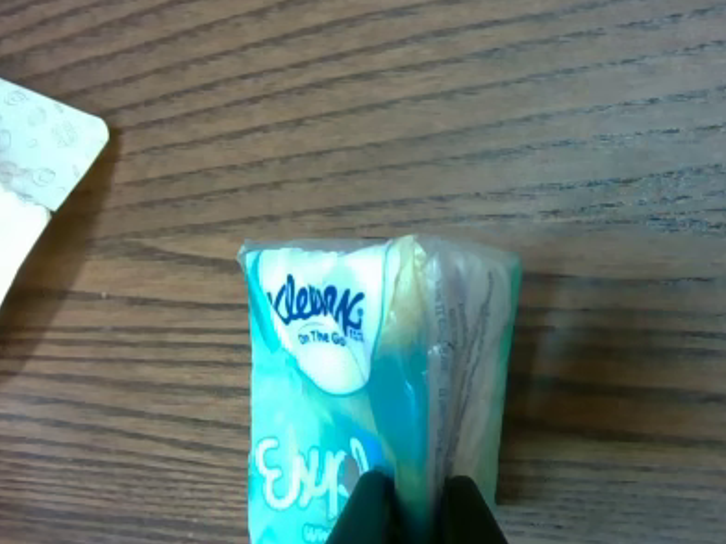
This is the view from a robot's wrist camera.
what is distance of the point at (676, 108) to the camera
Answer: 11.8 centimetres.
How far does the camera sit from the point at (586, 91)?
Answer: 12.5 centimetres.
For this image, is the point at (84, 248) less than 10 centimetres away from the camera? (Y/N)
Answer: N.
